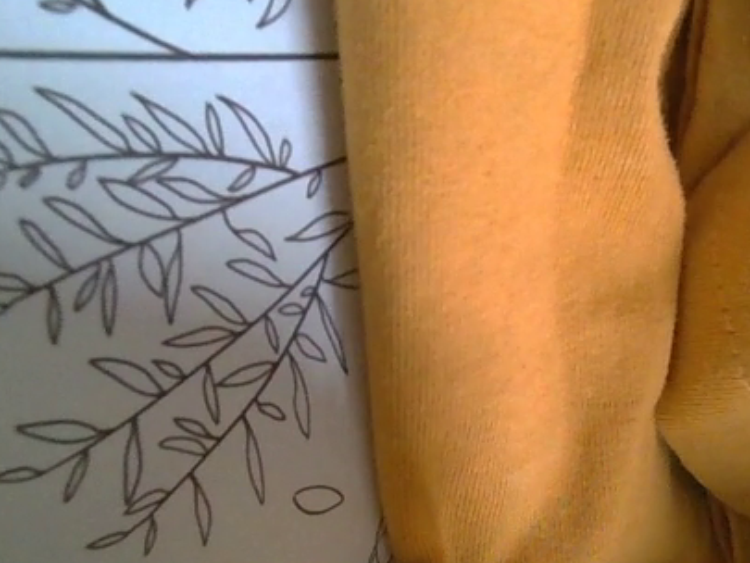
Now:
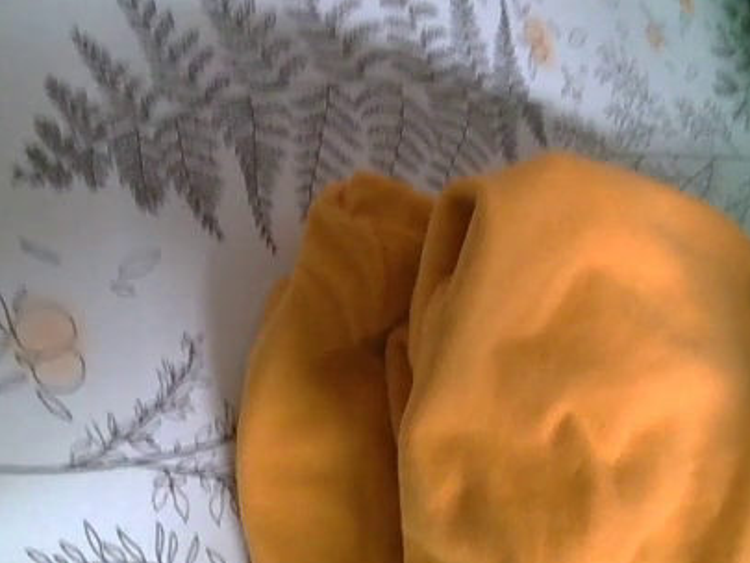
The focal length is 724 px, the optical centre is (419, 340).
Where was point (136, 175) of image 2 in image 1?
out of view
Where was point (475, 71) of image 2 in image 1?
out of view
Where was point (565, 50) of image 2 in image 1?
out of view
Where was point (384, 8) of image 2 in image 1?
out of view
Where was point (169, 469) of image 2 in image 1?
out of view
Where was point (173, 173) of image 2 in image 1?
out of view
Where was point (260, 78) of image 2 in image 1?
out of view
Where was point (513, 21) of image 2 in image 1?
out of view
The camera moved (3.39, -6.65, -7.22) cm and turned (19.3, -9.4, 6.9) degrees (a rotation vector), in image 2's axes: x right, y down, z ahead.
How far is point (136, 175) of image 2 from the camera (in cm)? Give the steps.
In image 1: out of view, so can't triangulate
Depth by eye ≈ 14.3 cm
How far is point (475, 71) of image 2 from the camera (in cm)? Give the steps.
In image 1: out of view, so can't triangulate
Depth by eye ≈ 21.3 cm
